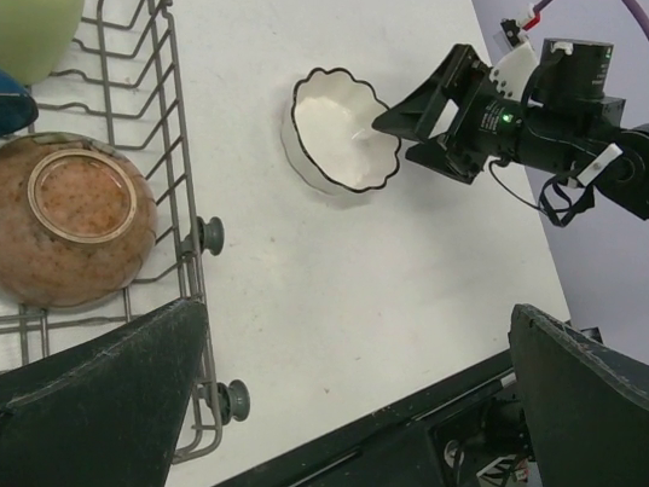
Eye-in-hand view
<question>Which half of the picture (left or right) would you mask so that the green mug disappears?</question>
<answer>left</answer>
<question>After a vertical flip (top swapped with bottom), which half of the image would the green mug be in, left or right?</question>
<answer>left</answer>
